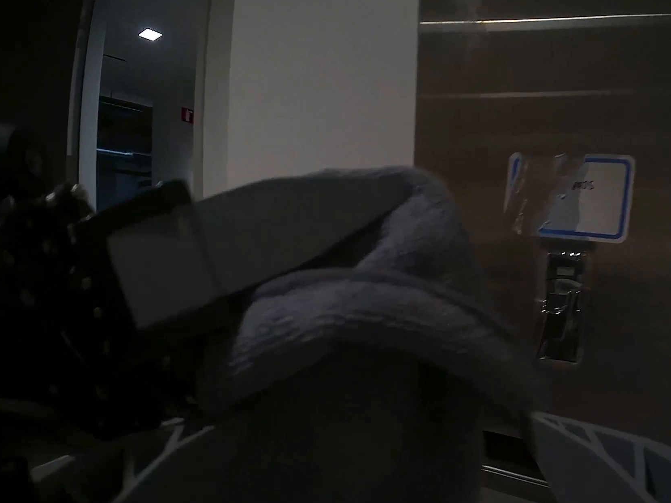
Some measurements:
> Before the grasp: does the label @ x=590, y=208 fit within a 4 inches grip aperture?
yes
> depth from camera for the label @ x=590, y=208
I'd estimate 10.2 inches.
